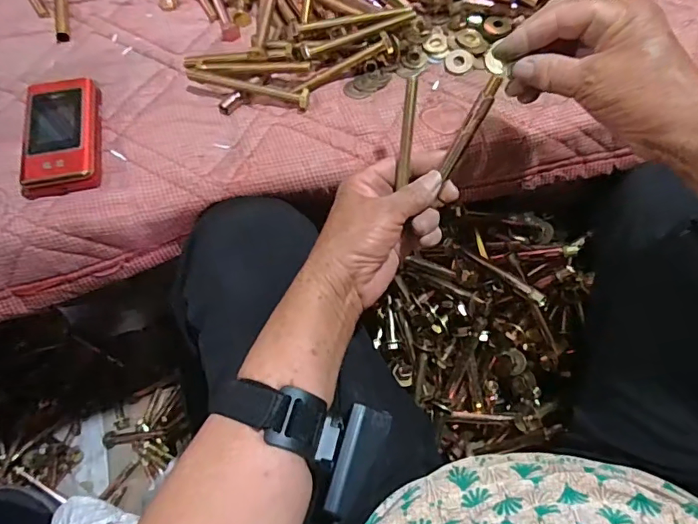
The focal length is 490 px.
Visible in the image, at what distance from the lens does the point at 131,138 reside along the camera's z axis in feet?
1.41

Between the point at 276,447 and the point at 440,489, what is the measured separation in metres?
0.12

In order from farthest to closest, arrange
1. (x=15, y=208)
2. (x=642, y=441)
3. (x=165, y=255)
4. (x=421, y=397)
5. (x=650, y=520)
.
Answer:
1. (x=421, y=397)
2. (x=165, y=255)
3. (x=15, y=208)
4. (x=642, y=441)
5. (x=650, y=520)

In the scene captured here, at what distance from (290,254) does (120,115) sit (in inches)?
7.91

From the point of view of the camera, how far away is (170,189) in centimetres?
40.5

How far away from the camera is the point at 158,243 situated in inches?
17.27

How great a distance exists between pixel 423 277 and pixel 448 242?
0.05 m

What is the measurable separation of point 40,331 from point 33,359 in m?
0.05

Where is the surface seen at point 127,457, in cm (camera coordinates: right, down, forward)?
(-34.4, 30.5, 77.5)

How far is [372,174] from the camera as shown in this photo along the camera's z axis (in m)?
0.37

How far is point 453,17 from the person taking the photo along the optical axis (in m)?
0.46

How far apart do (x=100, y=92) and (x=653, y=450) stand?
546mm

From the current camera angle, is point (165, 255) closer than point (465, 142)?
No

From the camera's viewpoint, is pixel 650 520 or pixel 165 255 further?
pixel 165 255

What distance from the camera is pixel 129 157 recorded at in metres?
0.42

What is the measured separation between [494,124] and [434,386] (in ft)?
0.93

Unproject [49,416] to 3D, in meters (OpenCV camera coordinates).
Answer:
(-0.463, 0.240, 0.779)

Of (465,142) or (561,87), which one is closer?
(561,87)

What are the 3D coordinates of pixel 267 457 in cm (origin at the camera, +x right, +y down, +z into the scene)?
(-4.6, 11.2, 28.0)

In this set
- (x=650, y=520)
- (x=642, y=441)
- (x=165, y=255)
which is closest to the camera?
(x=650, y=520)

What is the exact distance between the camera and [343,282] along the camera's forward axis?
334 mm

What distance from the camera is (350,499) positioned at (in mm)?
313

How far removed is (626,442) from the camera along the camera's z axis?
372 mm
